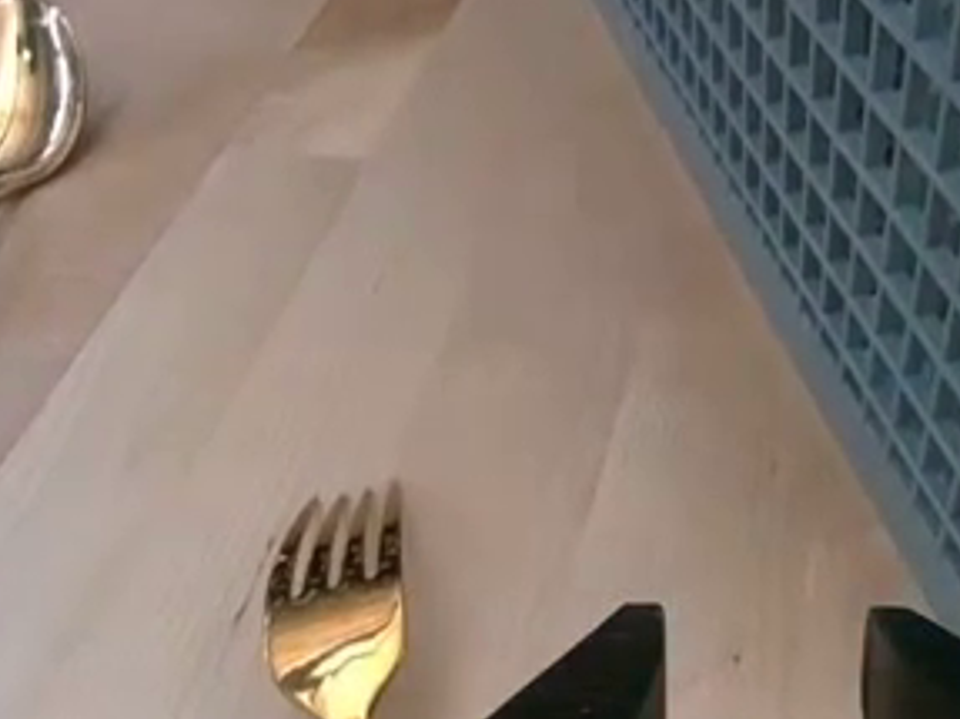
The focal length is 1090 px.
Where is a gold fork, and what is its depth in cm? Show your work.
Position in the image: (336, 590)
Edges: (265, 652), (399, 652)
Size in pixels = 399 - 265 = 134 px
Physical size ≈ 2.5 cm
Depth = focal length * physical size / size in pixels = 1090 * 2.5 / 134 = 20.3 cm
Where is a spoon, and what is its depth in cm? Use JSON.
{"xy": [21, 78], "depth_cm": 31.8}
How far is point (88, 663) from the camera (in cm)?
22.0
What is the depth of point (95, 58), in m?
0.362
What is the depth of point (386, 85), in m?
0.342
